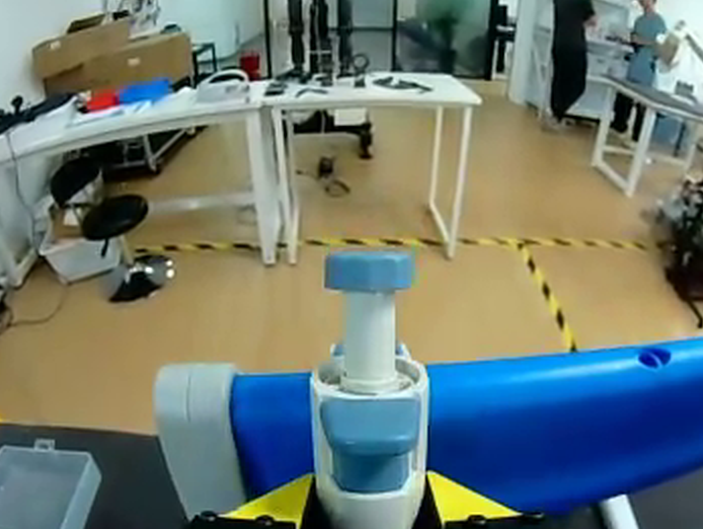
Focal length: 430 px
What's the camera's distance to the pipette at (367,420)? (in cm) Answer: 7.7cm
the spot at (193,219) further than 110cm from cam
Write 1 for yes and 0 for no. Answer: 1
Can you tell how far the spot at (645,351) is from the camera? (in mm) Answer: 116mm
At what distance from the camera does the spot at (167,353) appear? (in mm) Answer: 1493mm
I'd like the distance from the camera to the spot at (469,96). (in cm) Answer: 152.4cm
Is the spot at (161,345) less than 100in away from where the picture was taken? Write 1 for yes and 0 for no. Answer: 1
